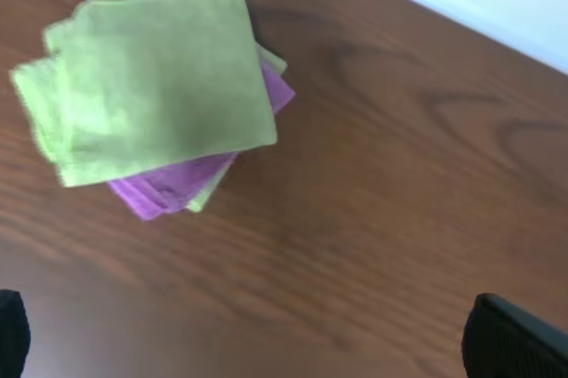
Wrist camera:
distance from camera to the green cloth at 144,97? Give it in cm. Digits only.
31.4
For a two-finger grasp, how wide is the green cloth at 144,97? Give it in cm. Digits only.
15.9
